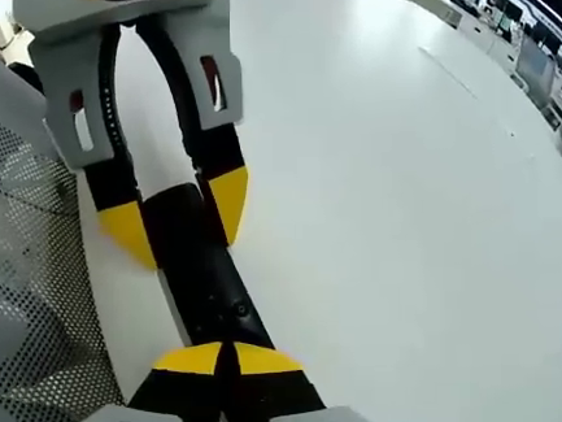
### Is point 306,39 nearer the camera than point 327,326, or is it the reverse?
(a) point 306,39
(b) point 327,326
b

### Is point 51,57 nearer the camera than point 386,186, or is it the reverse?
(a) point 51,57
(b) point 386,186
a

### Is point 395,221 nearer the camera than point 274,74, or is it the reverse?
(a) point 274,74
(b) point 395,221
b

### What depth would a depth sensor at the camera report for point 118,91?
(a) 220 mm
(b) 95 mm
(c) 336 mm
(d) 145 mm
a

